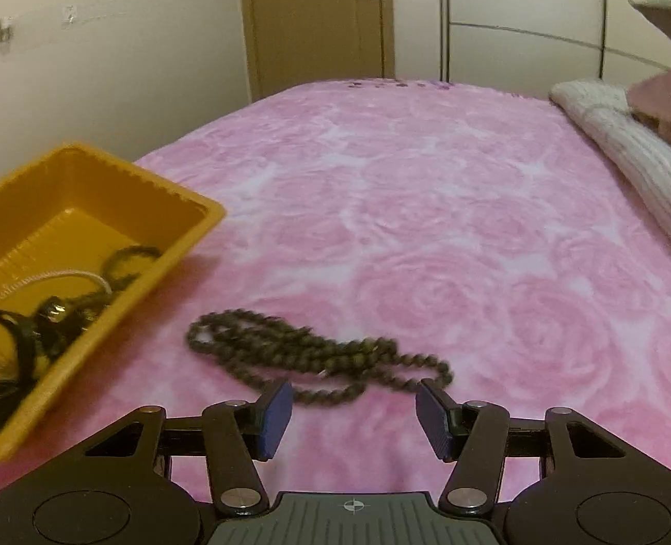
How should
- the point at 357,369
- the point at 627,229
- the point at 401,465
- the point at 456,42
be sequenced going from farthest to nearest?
1. the point at 456,42
2. the point at 627,229
3. the point at 357,369
4. the point at 401,465

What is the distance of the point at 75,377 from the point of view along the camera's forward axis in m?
0.217

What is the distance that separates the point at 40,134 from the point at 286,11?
155.7 cm

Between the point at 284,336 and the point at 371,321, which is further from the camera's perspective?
the point at 371,321

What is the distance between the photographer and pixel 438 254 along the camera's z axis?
341mm

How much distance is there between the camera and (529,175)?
1.640 ft

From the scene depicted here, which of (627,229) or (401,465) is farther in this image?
(627,229)

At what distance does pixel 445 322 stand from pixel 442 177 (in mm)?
289

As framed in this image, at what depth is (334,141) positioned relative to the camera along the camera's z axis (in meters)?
0.628

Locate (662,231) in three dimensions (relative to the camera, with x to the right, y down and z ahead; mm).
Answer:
(408, -58, 353)

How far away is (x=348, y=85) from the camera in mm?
1071

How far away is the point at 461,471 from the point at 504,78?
7.428 feet

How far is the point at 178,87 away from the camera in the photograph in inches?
66.61

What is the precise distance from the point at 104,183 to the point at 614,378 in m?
0.465

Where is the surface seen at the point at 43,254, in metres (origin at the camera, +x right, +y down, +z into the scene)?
(-0.273, -0.021, 0.284)

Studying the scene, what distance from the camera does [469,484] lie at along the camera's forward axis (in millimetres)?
58

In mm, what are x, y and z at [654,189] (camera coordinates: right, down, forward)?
(403, -114, 359)

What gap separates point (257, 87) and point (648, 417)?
2556 mm

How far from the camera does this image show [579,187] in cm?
46.9

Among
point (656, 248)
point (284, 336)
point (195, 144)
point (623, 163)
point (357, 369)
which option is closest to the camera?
point (357, 369)

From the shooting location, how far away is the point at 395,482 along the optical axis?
0.165m

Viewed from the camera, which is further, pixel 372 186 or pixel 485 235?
pixel 372 186

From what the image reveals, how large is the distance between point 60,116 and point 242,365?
1491mm
